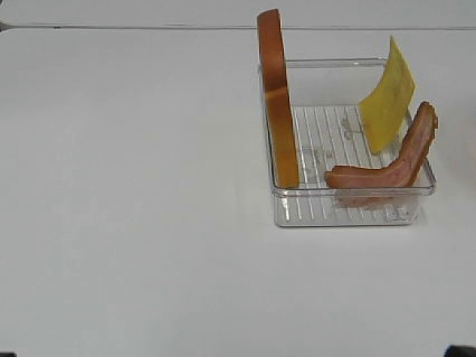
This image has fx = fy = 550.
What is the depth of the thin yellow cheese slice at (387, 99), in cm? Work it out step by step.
Physical size: about 8.3 cm
Opposite edges: (367, 142), (405, 61)
Size in pixels = sqrt((405 - 367)^2 + (142 - 61)^2) = 89 px
Depth = focal length * physical size / size in pixels = 550 * 8.3 / 89 = 51.3 cm
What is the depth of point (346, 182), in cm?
50.9
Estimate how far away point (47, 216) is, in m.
0.486
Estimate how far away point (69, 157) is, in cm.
53.8
